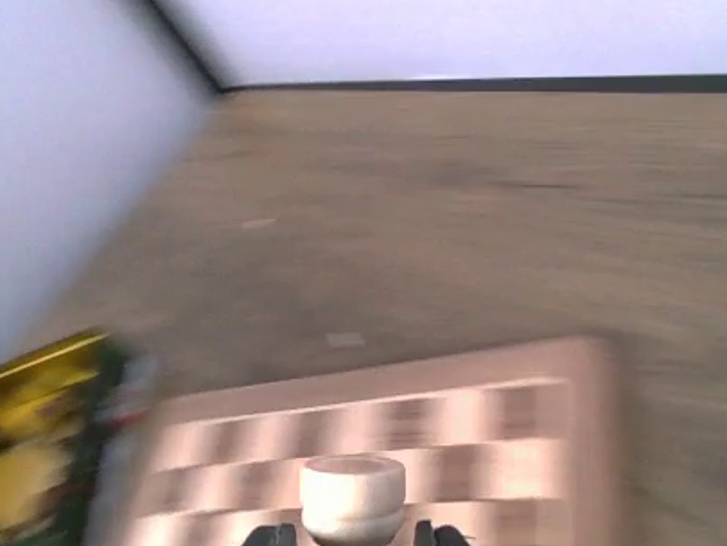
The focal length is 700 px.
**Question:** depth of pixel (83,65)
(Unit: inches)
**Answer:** 29.9 in.

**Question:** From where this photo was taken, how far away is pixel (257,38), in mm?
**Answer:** 758 mm.

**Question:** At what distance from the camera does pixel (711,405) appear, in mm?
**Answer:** 322 mm.

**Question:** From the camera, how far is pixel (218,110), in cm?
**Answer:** 80.6 cm.

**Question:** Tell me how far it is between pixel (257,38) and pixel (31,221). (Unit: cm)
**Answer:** 31.3 cm.

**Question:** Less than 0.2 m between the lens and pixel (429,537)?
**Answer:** Yes.

